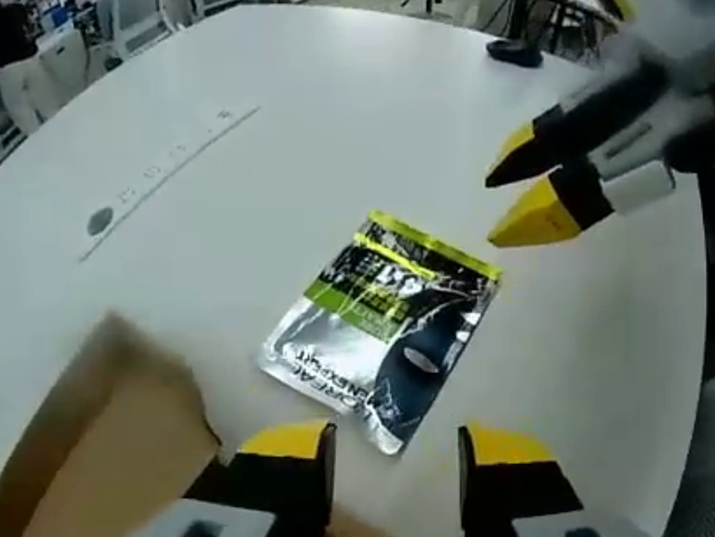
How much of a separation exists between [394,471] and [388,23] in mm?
740

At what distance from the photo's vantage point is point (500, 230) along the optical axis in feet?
0.55

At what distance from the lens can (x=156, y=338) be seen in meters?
0.26

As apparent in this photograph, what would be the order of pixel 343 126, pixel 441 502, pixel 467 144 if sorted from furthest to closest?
1. pixel 343 126
2. pixel 467 144
3. pixel 441 502

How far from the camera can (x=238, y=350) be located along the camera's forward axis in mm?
254

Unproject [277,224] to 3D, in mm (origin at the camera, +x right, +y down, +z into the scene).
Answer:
(-71, -38, 320)

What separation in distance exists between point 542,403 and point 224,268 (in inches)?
10.43

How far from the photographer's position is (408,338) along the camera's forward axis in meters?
0.25

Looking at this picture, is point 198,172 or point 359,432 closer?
point 359,432

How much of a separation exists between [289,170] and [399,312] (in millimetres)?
192

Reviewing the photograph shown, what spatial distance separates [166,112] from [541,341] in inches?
22.28

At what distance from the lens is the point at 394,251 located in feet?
0.95

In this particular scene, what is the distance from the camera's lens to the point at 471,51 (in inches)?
20.58

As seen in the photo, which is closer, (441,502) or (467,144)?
(441,502)

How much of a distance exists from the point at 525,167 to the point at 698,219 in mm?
311

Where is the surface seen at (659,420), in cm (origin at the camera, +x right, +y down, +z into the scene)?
(21.9, 11.8, 18.7)

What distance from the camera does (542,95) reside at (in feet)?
1.43

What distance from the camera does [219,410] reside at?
22.9 centimetres

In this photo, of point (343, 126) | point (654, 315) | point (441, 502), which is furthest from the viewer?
point (343, 126)

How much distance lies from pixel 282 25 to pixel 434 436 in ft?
2.62

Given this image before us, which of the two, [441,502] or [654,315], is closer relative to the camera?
[441,502]

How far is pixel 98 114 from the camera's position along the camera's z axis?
0.52m

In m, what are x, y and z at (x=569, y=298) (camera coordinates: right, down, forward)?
(0.165, 0.025, 0.255)
